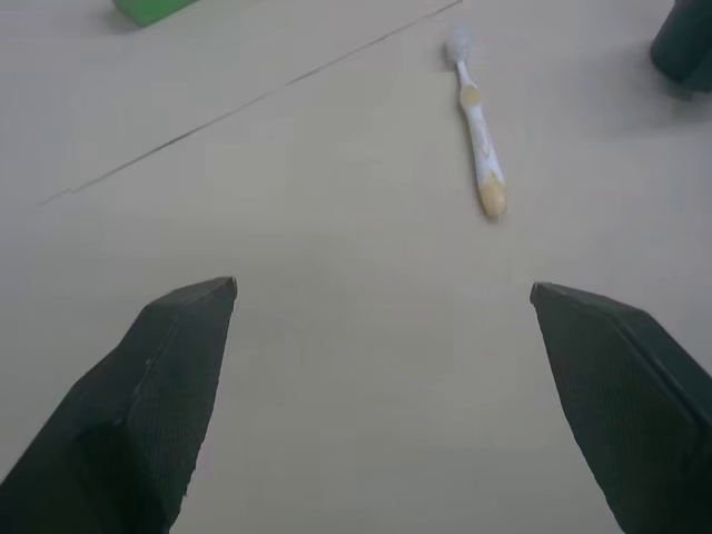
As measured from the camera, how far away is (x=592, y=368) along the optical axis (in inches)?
3.02

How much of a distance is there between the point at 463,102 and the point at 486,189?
0.077m

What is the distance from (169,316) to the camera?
7.1 cm

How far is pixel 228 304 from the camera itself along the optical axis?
0.096m

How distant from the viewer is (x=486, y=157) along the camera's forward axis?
28.3cm

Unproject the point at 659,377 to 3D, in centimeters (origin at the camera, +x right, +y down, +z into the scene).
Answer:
(4.3, 1.6, 6.2)

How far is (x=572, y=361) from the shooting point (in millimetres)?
84

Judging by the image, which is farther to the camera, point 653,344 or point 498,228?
point 498,228

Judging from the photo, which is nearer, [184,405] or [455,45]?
[184,405]

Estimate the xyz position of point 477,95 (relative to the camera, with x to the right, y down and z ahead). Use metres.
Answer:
(0.087, -0.124, 0.310)

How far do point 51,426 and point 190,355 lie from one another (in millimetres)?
22

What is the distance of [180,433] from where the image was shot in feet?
0.227

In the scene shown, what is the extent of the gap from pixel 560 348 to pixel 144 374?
3.01 inches

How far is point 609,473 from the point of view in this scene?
71 millimetres

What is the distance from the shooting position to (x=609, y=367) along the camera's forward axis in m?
0.072

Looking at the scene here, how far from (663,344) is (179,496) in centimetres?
7.8

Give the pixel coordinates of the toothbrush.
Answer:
[477,128]
